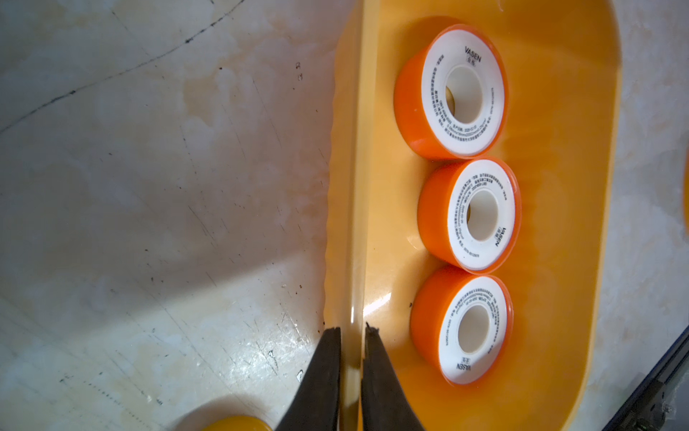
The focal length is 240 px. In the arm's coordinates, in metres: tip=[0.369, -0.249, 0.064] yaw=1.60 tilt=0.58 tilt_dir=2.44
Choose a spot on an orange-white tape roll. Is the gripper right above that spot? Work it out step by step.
Orange-white tape roll: at (460, 54)
Spot straight below the gripper: (313, 298)
Offset right in the picture ≈ 0.080 m
Offset up in the picture ≈ 0.130 m
Picture right, in the arm's axes = (cos(yaw), sin(yaw)) = (cos(1.60), sin(1.60)) = (-0.029, 1.000)
Picture up, in the arm's axes = (-sin(yaw), cos(yaw)) = (-1.000, -0.029)
Move = offset right · picture right + offset up · picture up = 0.080 · (-0.029, 1.000) + 0.130 · (-1.000, -0.029) = (-0.132, 0.076) m
New position = tip + move = (0.369, -0.249) + (-0.132, 0.076) = (0.237, -0.173) m
Length of the move = √((-0.132)² + 0.076²) = 0.152 m
Lined up (within 0.02 m)? 0.152 ≥ 0.02, so no
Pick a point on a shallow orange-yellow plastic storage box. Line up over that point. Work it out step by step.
Shallow orange-yellow plastic storage box: at (556, 42)
Spot straight below the gripper: (313, 298)
Offset right in the picture ≈ 0.144 m
Offset up in the picture ≈ 0.143 m
Picture right, in the arm's axes = (cos(yaw), sin(yaw)) = (cos(1.60), sin(1.60)) = (-0.029, 1.000)
Picture up, in the arm's axes = (-sin(yaw), cos(yaw)) = (-1.000, -0.029)
Move = offset right · picture right + offset up · picture up = 0.144 · (-0.029, 1.000) + 0.143 · (-1.000, -0.029) = (-0.147, 0.140) m
New position = tip + move = (0.369, -0.249) + (-0.147, 0.140) = (0.222, -0.109) m
Length of the move = √((-0.147)² + 0.140²) = 0.203 m
Lined up before the move (within 0.02 m)? 0.203 ≥ 0.02, so no
